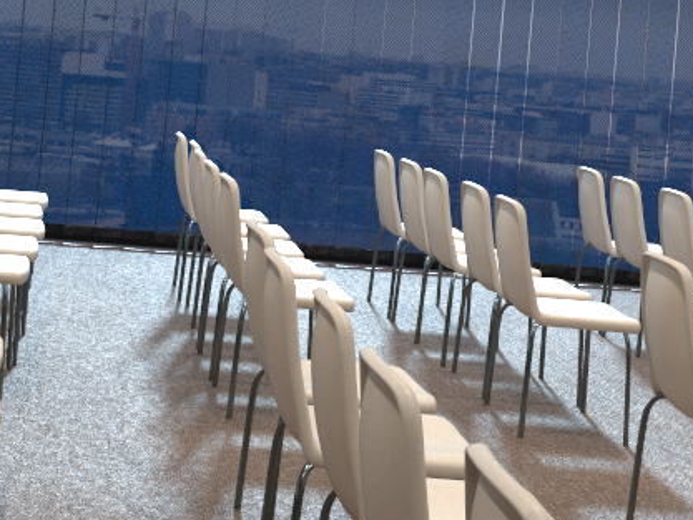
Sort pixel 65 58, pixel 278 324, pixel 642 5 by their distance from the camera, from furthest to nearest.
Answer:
pixel 642 5 > pixel 65 58 > pixel 278 324

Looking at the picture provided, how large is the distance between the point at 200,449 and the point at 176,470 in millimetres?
293

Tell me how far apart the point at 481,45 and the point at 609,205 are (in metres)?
1.42

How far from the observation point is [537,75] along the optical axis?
1020 centimetres

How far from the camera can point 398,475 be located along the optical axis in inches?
95.4

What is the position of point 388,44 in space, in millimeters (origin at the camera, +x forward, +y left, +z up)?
(9966, -290, 1471)

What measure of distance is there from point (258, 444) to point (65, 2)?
5.04 meters

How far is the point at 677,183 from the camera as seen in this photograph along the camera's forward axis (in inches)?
413

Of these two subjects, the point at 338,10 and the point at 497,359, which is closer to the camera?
the point at 497,359

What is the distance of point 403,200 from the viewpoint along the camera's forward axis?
7793 millimetres

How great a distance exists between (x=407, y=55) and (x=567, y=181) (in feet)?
4.63

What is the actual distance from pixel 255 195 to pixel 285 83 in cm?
78

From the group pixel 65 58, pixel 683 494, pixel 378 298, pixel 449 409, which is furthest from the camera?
pixel 65 58

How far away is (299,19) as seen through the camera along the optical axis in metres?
9.83

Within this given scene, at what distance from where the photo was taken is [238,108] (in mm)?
9859

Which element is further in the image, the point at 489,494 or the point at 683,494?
the point at 683,494

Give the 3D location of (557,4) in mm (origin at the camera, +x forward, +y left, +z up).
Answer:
(10182, -1462, 1774)

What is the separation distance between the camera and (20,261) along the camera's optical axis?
583cm

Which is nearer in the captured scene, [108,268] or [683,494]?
[683,494]

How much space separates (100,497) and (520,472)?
5.29 ft

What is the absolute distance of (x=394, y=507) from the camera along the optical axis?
244 centimetres

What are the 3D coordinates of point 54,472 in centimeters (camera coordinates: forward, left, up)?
(474, 93, -67)

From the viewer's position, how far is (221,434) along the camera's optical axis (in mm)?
5441
